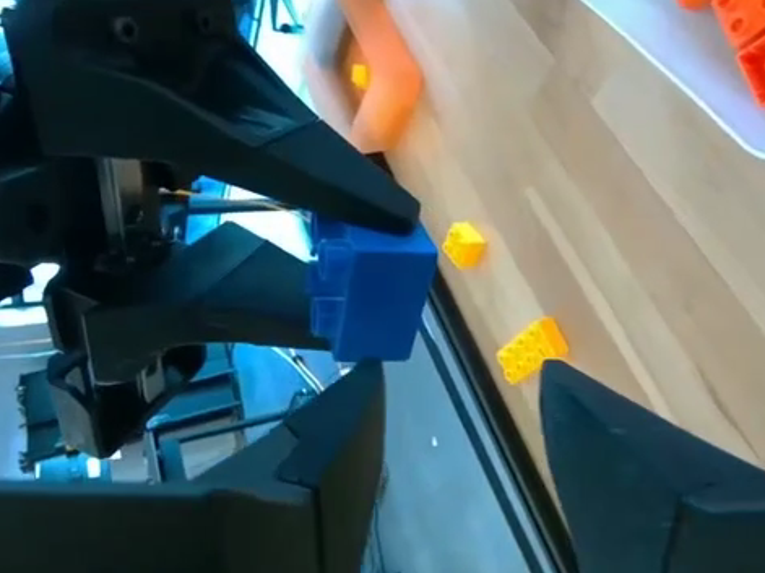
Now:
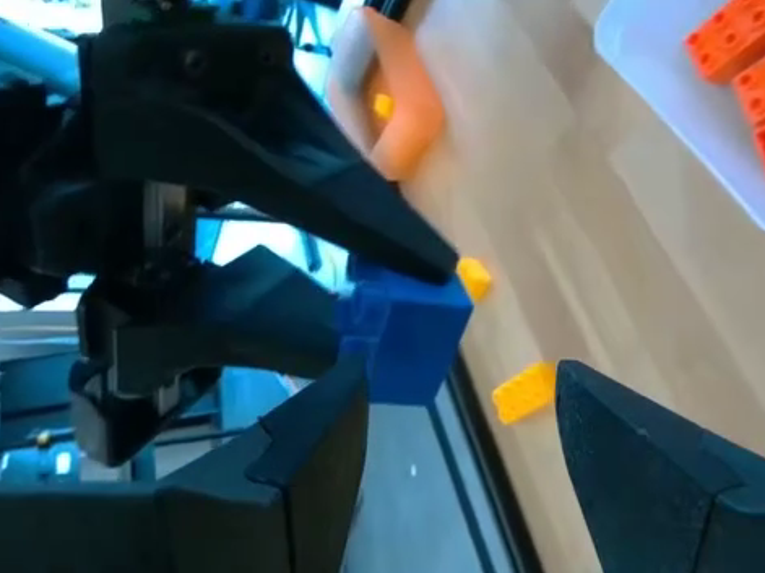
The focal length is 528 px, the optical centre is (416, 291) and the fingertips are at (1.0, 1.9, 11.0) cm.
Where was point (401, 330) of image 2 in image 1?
[368, 283]
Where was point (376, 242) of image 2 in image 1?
[334, 198]
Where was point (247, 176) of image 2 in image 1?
[196, 142]
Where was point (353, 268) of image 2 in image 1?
[315, 229]
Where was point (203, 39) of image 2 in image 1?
[133, 5]
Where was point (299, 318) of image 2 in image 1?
[271, 288]
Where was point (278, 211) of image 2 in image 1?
[232, 178]
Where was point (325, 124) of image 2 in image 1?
[273, 86]
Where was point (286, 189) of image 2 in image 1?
[237, 152]
